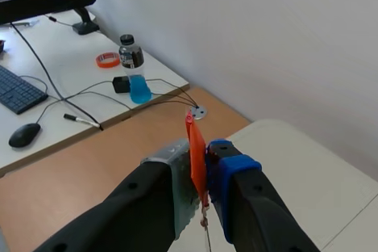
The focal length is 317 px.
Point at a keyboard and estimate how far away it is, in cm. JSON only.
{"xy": [9, 87], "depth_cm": 109.7}
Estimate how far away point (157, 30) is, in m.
1.173
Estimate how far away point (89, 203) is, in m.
0.772
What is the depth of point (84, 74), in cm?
117.7
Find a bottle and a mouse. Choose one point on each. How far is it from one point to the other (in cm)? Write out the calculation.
Bottle: at (134, 72), depth ≈ 100.3 cm
Mouse: at (23, 135), depth ≈ 91.0 cm
Offset in the image plane ≈ 36.0 cm
Depth offset = 100.3 - 91.0 = 9.3 cm
Straight-line distance = √(offset in the image plane² + depth offset²) = √(36.0² + 9.3²) = 37.2 cm
